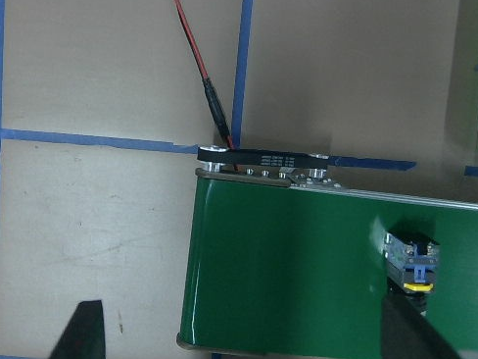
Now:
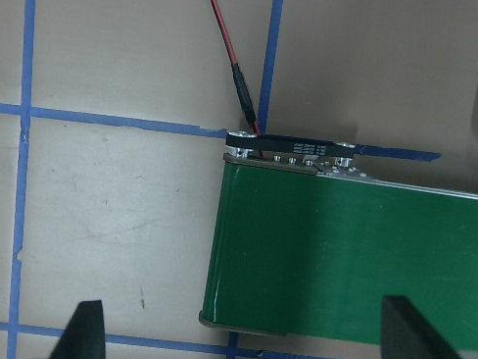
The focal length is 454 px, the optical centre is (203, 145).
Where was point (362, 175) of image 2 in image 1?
[337, 185]
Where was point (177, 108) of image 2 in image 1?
[150, 125]
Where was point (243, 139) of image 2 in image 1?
[214, 153]
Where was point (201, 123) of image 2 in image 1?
[174, 139]
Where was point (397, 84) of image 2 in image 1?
[368, 94]
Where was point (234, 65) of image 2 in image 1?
[205, 80]
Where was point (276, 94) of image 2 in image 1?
[249, 108]
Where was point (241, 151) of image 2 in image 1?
[213, 165]
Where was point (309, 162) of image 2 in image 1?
[282, 174]
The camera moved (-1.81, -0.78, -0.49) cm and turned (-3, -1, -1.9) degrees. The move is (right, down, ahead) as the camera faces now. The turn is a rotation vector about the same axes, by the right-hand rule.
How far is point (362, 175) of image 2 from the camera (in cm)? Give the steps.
In image 1: (337, 185)
Lens distortion: small
Corrected for the turn = (337, 185) rotated by (3, 1, 1.9) degrees = (344, 166)
Disparity in x = 344 − 362 = -18 px
Pixels from centre = 344 − 203 = 141 px
Depth = (focal length × move right − pixels from centre × move ahead) / disparity = (454 × (-1.81) − 141 × (-0.49)) / (-18) = (-821.74 − (-69.09)) / (-18) = -752.65 / (-18) = 41.8 cm
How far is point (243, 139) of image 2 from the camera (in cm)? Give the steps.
In image 1: (214, 153)
Lens distortion: small
Corrected for the turn = (214, 153) rotated by (3, 1, 1.9) degrees = (222, 130)
Disparity in x = 222 − 243 = -21 px
Pixels from centre = 222 − 203 = 19 px
Depth = (focal length × move right − pixels from centre × move ahead) / disparity = (454 × (-1.81) − 19 × (-0.49)) / (-21) = (-821.74 − (-9.31)) / (-21) = -812.43 / (-21) = 38.7 cm
